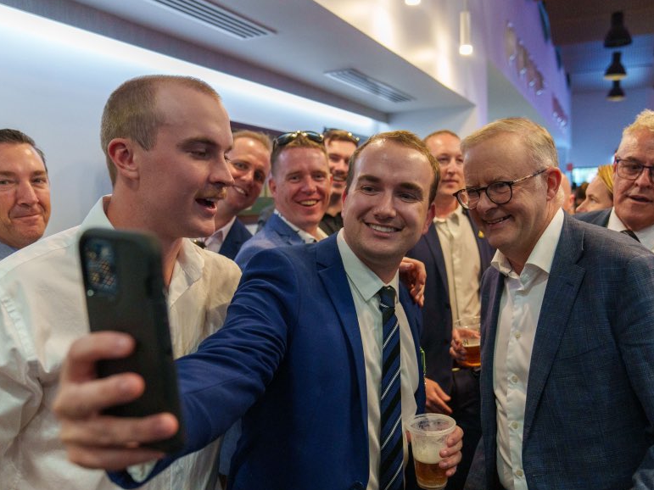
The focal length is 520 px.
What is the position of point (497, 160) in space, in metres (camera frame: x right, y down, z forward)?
(0.49, -0.24, 1.46)

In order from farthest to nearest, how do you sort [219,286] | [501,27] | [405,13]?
1. [501,27]
2. [405,13]
3. [219,286]

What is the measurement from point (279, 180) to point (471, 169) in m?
1.57

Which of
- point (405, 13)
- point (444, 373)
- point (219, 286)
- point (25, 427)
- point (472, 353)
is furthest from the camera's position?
point (405, 13)

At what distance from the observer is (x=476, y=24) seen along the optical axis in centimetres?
686

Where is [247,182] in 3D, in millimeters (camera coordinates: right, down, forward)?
(-527, -414, 3529)

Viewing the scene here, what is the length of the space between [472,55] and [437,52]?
1.40m

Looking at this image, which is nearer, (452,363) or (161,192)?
(161,192)

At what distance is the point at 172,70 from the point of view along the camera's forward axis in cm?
415

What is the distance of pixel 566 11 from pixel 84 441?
38.8 feet

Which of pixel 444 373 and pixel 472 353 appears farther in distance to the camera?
pixel 444 373

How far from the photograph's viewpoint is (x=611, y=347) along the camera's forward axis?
1.25 m

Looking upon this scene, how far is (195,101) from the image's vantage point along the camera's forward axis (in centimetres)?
134

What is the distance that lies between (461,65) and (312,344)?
597 cm

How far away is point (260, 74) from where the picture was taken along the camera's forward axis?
16.4ft

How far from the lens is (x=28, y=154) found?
268 cm

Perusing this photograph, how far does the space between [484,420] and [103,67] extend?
3.36 m

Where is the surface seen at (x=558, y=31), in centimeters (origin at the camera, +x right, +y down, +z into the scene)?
(510, -469, 1128)

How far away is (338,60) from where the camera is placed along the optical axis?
4.82 metres

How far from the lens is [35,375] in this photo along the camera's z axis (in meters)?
1.16

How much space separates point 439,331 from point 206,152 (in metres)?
1.76

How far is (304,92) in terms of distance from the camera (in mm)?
5672

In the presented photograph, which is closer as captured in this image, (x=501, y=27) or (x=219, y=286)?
(x=219, y=286)
